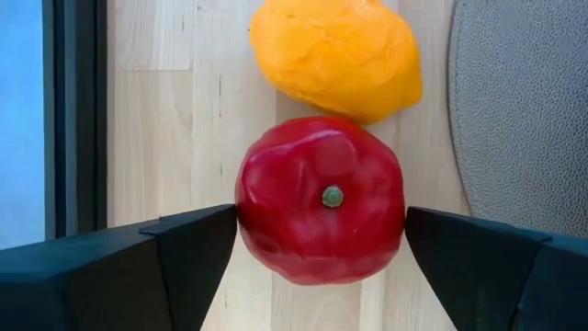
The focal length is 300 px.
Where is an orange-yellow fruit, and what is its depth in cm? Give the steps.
Location: (335, 47)
Endpoints: (257, 62), (418, 62)
Size in the image = 418 - 257 = 161 px
Physical size ≈ 6.5 cm
Distance = focal length * physical size / size in the image = 300 * 6.5 / 161 = 12.1 cm
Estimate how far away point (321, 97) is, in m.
0.121
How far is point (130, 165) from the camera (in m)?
0.175
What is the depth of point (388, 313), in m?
0.151
